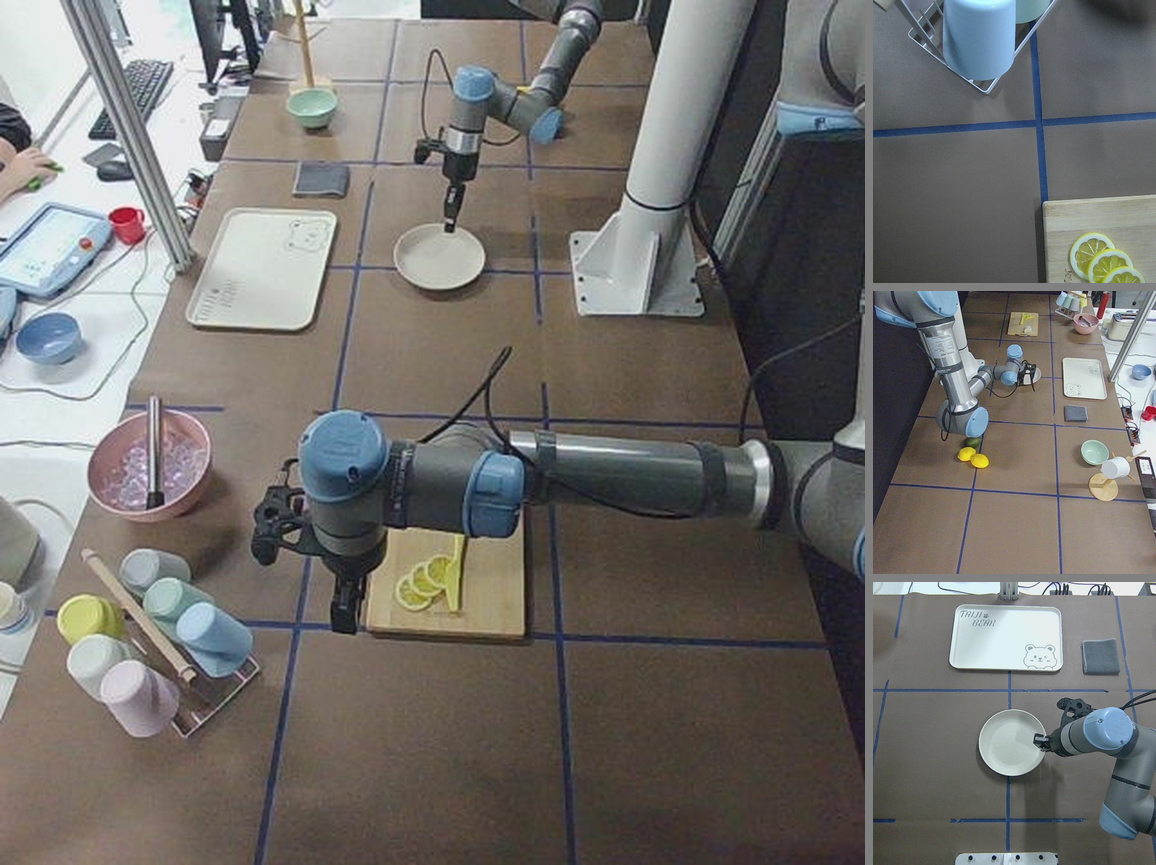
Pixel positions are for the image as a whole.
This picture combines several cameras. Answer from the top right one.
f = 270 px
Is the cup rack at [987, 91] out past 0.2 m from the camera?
yes
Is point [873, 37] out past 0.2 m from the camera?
yes
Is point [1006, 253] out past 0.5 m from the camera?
no
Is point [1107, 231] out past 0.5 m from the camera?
no
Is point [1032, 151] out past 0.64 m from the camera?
no
